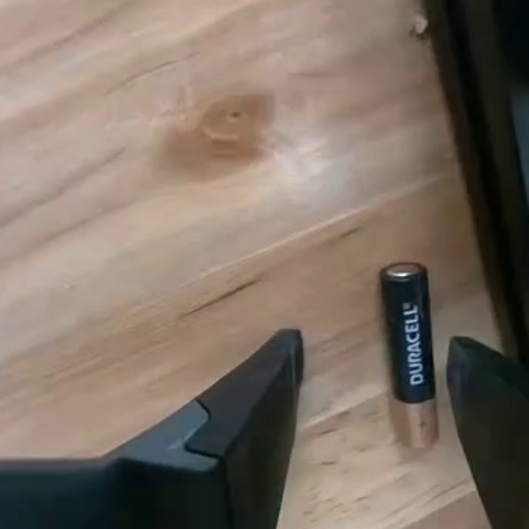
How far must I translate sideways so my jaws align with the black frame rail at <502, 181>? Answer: 2.2 cm to the right.
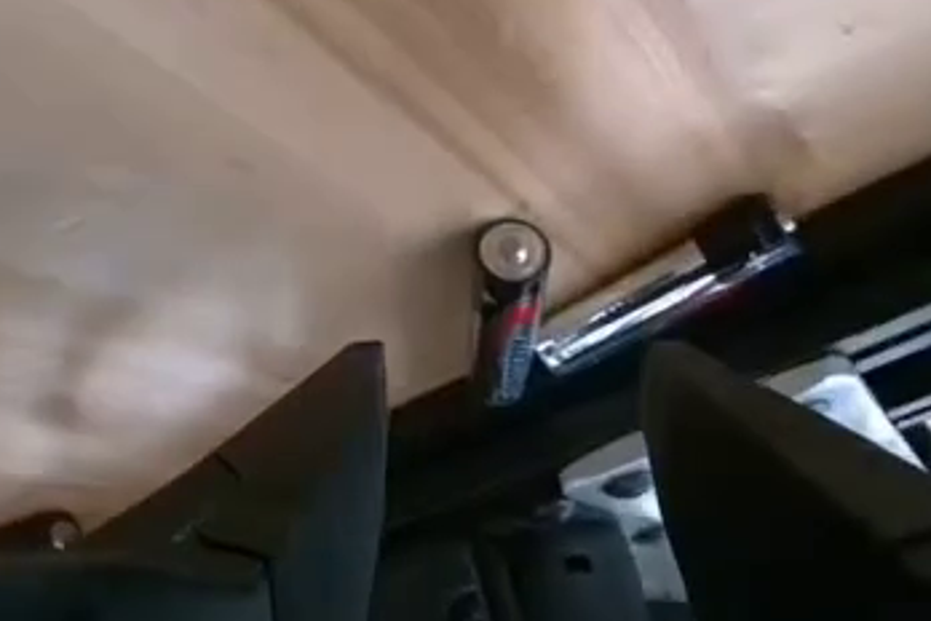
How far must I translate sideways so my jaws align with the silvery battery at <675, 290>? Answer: 2.5 cm to the right.
